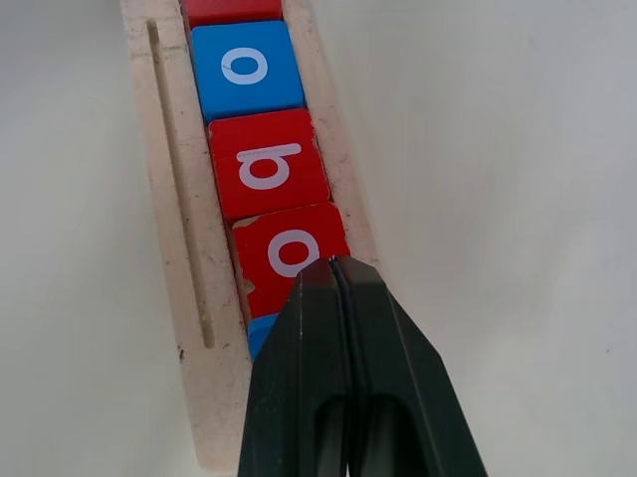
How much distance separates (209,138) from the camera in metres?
0.115

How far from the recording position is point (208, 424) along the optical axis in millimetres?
97

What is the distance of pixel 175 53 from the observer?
12.0 centimetres

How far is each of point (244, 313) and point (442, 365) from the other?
0.055 meters

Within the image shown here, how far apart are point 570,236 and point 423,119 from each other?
0.060 m

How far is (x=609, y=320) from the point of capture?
12.0 centimetres

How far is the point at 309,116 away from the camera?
0.388 feet

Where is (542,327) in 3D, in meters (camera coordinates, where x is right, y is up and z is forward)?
(0.069, -0.027, 0.117)

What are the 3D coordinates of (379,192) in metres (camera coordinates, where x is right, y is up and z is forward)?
(0.020, 0.014, 0.120)

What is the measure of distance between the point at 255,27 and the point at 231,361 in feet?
0.332

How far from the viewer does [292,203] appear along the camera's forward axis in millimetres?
110

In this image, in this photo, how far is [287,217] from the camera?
10.9 cm

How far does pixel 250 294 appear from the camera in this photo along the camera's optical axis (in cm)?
10.1

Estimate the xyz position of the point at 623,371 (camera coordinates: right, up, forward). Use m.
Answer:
(0.093, -0.040, 0.116)

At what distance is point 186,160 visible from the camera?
112mm

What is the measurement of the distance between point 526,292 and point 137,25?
0.145 metres

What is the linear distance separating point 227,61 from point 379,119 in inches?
1.99

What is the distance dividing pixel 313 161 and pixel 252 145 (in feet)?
0.059
